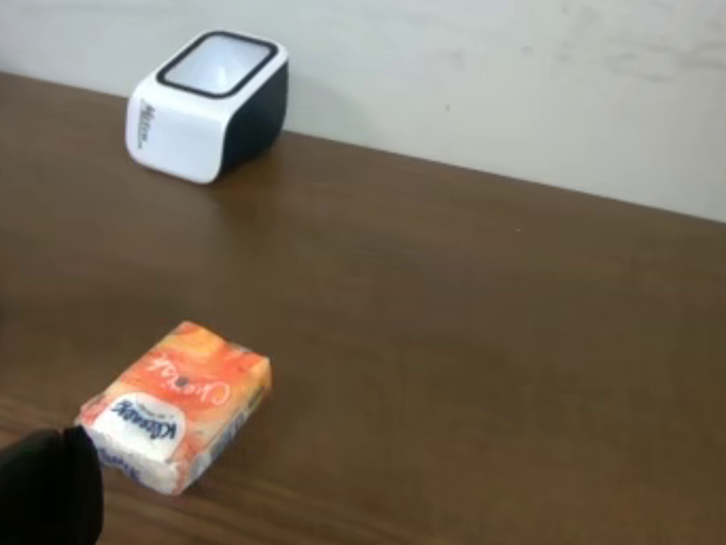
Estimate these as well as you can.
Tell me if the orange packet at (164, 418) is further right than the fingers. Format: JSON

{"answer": false}

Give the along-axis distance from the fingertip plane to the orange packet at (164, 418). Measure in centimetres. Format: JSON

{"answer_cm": 15.8}

